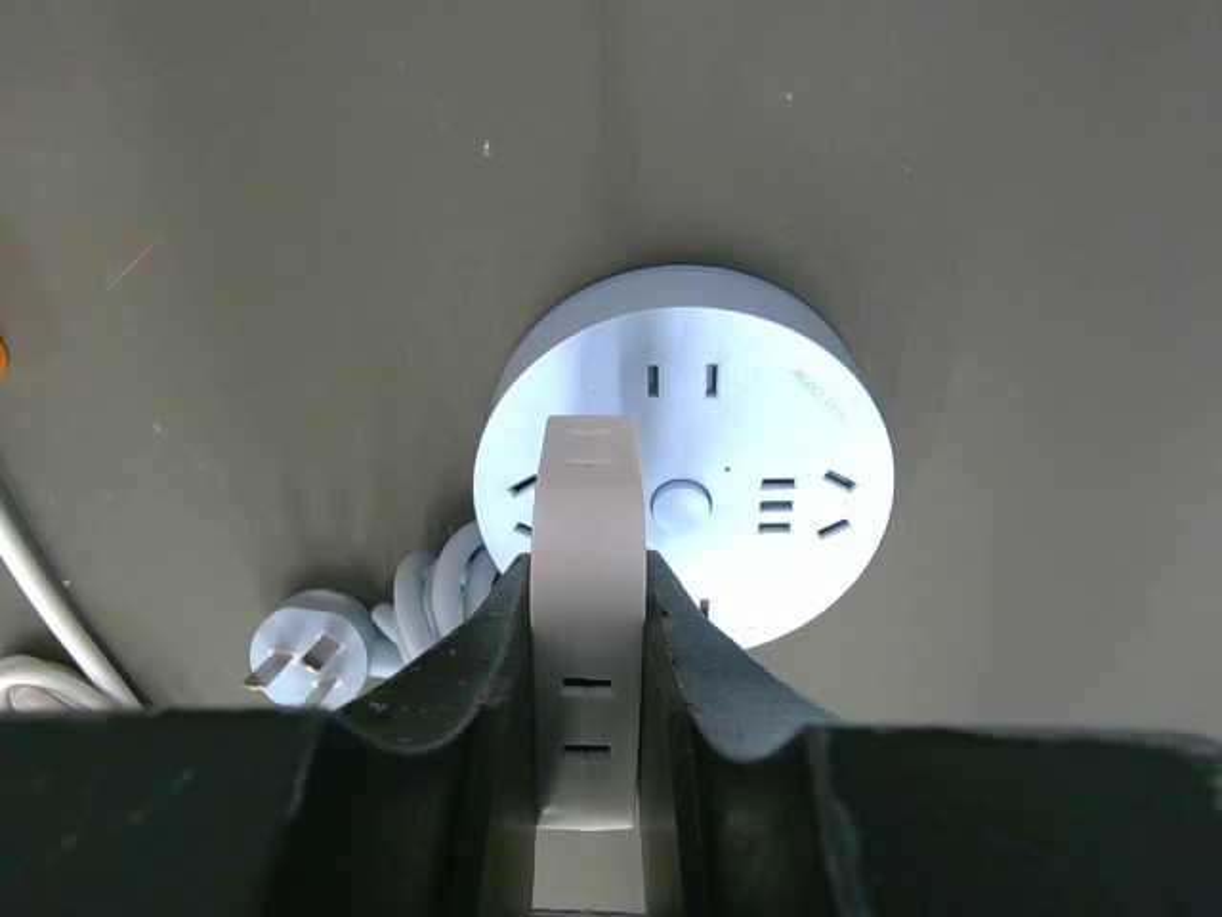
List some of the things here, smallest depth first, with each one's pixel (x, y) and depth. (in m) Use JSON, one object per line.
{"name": "round white power strip", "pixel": [766, 459], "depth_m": 0.172}
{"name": "white cable", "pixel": [434, 597], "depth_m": 0.194}
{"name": "white cable", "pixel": [44, 593], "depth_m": 0.239}
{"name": "white cable", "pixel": [33, 684], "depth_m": 0.251}

